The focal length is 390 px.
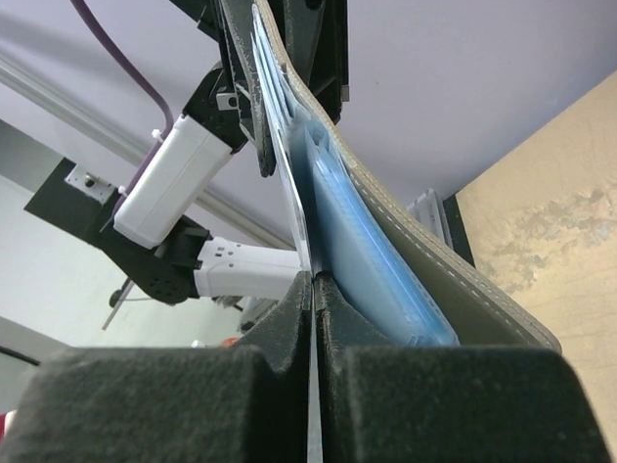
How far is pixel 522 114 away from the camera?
1.983ft

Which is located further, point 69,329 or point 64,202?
point 69,329

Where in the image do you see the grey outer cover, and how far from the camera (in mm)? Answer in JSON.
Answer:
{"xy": [467, 285], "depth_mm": 102}

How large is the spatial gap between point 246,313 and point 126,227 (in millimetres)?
1034

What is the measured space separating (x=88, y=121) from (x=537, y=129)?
2.543 feet

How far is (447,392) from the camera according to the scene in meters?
0.03

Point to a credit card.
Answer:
[297, 225]

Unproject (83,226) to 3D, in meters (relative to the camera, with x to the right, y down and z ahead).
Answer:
(-0.667, -0.014, 1.143)

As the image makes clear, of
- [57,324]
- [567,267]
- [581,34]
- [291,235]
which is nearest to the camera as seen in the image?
[567,267]

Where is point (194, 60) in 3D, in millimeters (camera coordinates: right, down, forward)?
(-182, -273, 614)

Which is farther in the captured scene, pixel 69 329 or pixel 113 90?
pixel 69 329

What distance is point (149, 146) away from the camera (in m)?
0.74

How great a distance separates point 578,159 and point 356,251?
514mm

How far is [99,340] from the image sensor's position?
258.6 cm

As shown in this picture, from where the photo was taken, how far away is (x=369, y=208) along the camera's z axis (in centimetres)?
11.1

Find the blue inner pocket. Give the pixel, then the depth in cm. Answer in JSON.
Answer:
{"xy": [384, 264], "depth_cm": 9.8}

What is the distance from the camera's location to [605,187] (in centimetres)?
42.8

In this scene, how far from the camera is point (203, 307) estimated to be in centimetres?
306.5

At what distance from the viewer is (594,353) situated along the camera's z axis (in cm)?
34.4

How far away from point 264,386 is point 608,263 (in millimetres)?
459
